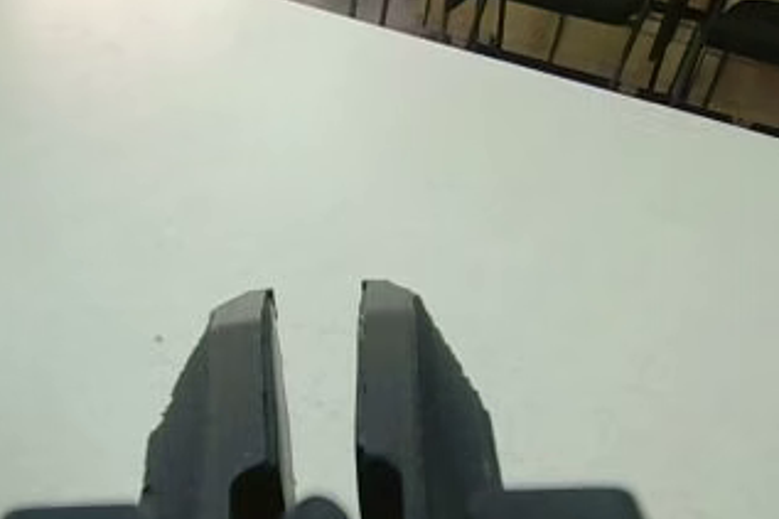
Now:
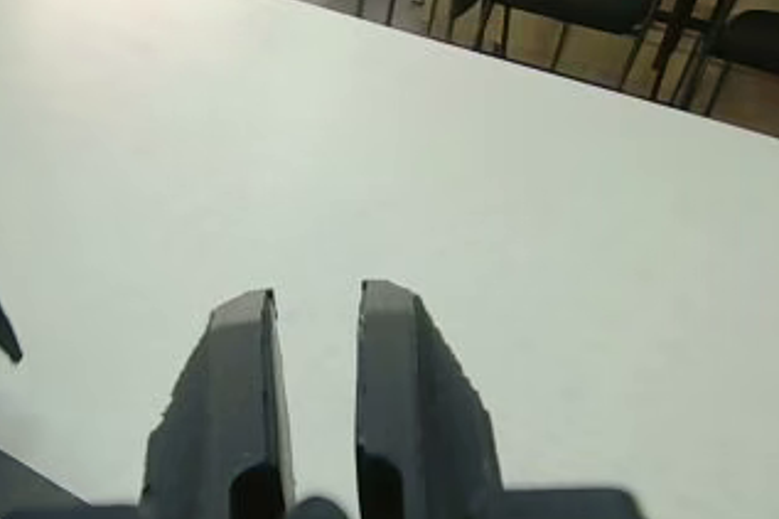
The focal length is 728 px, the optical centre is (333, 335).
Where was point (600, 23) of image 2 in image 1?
[597, 14]
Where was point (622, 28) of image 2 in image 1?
[619, 18]
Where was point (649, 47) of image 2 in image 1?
[646, 38]
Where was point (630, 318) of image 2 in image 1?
[602, 325]
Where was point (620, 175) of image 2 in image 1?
[599, 175]
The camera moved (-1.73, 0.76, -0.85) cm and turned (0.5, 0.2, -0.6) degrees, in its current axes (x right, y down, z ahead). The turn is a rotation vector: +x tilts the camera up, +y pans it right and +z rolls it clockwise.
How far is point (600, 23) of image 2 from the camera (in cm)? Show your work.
In image 1: (597, 14)
Lens distortion: small
Without the rotation = (597, 14) rotated by (-0.5, -0.2, 0.6) degrees = (596, 25)
Disparity in x = 596 − 600 = -4 px, too small to triangulate
Estimated depth ≈ 220.1 cm
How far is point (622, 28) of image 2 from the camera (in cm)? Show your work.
In image 1: (619, 18)
Lens distortion: small
Without the rotation = (619, 18) rotated by (-0.5, -0.2, 0.6) degrees = (618, 29)
Disparity in x = 618 − 622 = -4 px, too small to triangulate
Estimated depth ≈ 218.1 cm
